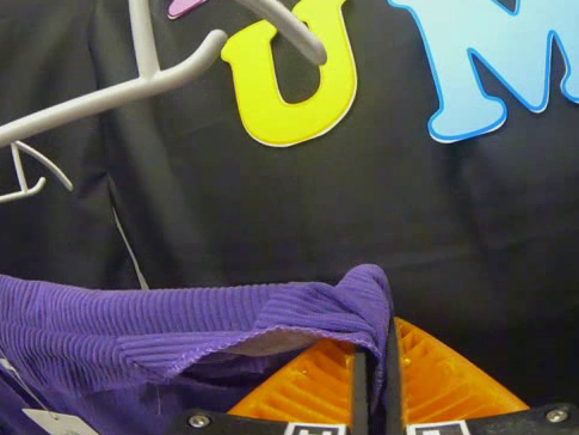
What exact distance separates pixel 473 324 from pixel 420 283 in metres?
0.10

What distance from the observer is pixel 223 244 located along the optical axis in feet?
2.38

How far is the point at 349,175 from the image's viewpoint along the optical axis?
0.56 meters

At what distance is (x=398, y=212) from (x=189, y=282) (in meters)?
0.49

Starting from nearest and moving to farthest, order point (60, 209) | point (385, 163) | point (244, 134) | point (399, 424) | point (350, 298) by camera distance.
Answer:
point (399, 424), point (350, 298), point (385, 163), point (244, 134), point (60, 209)

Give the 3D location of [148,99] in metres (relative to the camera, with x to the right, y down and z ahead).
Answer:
(-0.348, -0.293, 0.832)

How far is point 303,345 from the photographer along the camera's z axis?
0.451 ft

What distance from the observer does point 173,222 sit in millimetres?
805

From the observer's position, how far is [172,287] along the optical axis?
0.84 metres

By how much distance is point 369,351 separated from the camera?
122 millimetres

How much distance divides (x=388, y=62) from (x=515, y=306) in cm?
43.9

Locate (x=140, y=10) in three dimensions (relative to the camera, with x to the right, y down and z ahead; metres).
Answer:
(-0.051, -0.068, 0.097)

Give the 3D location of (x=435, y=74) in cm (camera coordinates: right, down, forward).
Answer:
(19.7, -22.1, 46.4)

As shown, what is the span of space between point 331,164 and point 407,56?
218mm

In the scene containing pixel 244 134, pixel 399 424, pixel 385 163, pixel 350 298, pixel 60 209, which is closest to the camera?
pixel 399 424

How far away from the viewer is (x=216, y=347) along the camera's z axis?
0.423 ft

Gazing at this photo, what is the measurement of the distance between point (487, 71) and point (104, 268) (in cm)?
93.7

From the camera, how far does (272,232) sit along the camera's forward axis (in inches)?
25.76

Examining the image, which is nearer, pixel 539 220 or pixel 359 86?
pixel 539 220

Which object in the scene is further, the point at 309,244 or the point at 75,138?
the point at 75,138

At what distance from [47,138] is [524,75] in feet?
3.36

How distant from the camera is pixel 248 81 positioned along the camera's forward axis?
0.67 meters

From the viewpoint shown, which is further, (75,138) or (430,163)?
(75,138)
